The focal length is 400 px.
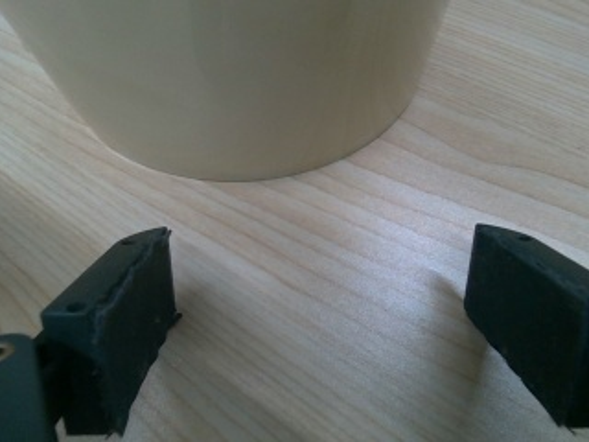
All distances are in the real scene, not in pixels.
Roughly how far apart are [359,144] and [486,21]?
0.088 meters

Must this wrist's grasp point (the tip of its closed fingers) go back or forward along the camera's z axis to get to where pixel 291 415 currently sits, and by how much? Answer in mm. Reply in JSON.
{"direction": "back", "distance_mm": 22}

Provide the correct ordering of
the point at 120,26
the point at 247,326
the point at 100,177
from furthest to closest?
the point at 100,177, the point at 247,326, the point at 120,26

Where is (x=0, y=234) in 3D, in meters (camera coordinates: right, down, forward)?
(-0.084, 0.004, 0.112)

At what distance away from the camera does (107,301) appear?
61mm

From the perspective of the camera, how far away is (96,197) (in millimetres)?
119

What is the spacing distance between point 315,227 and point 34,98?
110mm

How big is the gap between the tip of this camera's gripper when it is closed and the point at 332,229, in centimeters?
0.6

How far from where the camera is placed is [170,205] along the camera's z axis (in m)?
0.118

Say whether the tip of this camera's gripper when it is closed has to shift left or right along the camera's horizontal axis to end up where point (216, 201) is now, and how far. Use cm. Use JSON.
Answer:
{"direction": "left", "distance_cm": 3.0}

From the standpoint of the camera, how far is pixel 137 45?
82mm

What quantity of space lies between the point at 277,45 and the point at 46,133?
92mm

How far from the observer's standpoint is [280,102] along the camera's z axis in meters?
0.096

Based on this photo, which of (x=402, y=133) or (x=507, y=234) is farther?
(x=402, y=133)

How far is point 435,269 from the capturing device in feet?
0.358

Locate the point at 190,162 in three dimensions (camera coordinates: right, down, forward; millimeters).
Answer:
(-30, -17, 115)

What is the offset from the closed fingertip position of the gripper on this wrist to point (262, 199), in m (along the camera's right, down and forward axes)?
(-0.016, -0.013, 0.007)

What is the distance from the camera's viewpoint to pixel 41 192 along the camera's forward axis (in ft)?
0.391

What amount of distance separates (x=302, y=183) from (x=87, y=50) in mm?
65

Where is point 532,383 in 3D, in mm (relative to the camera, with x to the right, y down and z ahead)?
(42, 29, 71)

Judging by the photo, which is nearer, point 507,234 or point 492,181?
point 507,234

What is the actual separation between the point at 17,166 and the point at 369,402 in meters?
0.124

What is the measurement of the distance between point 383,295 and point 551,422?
4.6 cm

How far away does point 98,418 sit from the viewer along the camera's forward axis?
0.060 meters

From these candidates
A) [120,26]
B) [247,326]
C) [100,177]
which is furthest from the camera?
[100,177]

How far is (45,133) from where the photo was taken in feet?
0.428

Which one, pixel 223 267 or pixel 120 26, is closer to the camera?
pixel 120 26
